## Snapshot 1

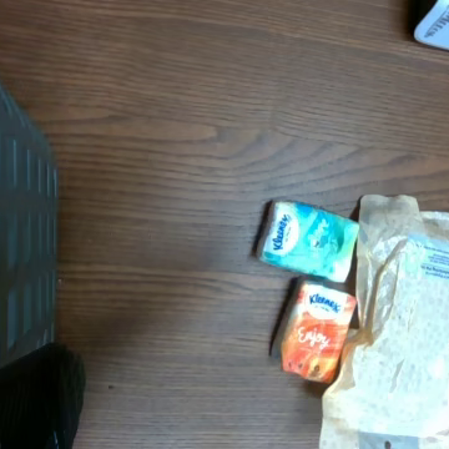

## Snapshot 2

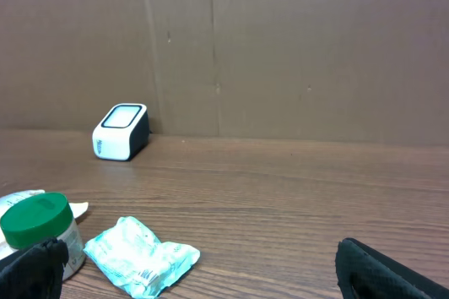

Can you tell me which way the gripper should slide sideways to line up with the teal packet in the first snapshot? Right
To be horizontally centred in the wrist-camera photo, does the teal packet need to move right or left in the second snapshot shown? Right
